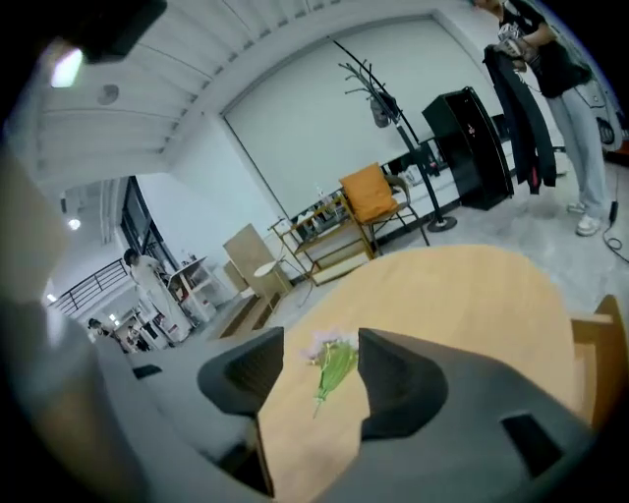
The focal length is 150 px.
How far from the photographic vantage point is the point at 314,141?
1406 millimetres

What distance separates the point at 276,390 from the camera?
0.211 meters

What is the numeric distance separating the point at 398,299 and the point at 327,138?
5.743 ft

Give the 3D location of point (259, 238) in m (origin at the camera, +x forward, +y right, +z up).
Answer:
(1.759, -0.715, 0.206)

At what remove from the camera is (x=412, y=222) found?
4.664 feet

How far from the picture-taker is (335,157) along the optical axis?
1438mm

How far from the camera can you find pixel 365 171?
123.3 cm

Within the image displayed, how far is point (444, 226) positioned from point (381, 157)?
3.107 feet

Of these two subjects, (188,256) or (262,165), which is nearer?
(262,165)

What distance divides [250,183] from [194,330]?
2174 millimetres

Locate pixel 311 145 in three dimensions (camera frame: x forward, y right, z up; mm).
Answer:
(1429, -75, 1212)

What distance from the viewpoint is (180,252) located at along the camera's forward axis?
217.9 centimetres

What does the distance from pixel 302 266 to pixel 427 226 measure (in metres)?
1.342

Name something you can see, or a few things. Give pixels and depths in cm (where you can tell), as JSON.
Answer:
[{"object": "flower sprig", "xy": [333, 366], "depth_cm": 18.4}, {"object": "round wooden table", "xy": [472, 296]}]

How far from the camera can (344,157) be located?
1.423 m

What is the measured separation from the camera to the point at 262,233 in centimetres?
173.9

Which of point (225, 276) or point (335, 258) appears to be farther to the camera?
point (225, 276)

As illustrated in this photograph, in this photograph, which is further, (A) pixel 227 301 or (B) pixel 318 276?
(A) pixel 227 301
